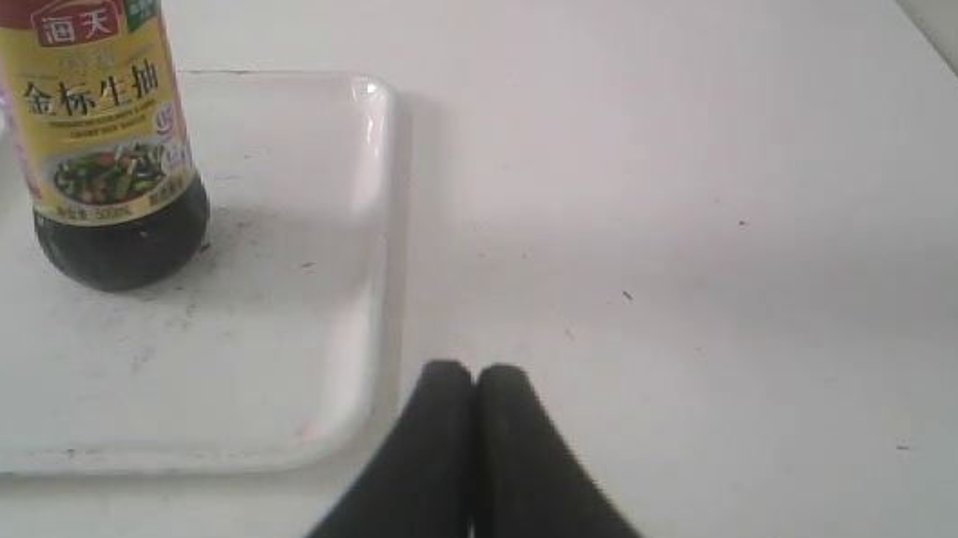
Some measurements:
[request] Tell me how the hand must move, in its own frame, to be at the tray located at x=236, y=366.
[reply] Left 9 cm / down 11 cm / forward 19 cm
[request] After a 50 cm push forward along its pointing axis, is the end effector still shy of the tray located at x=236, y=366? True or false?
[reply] False
